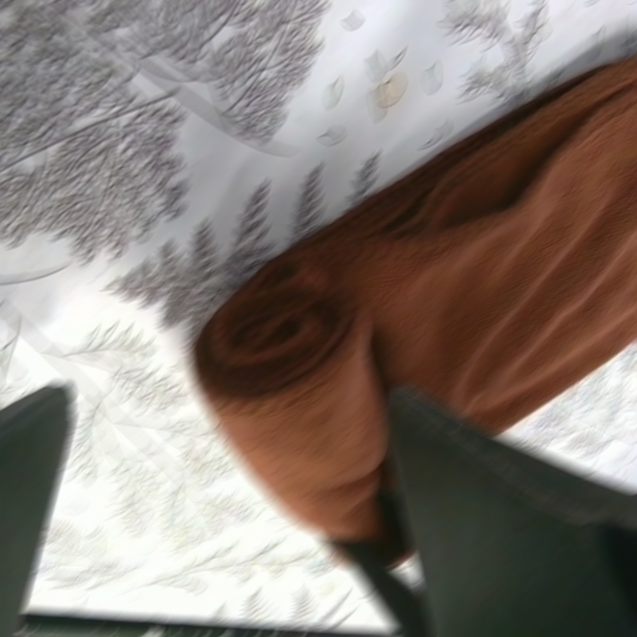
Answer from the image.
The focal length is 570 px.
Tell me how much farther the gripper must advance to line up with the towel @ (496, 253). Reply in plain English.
0.065 m ahead.

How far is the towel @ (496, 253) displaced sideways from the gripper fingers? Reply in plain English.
0.092 m to the right.

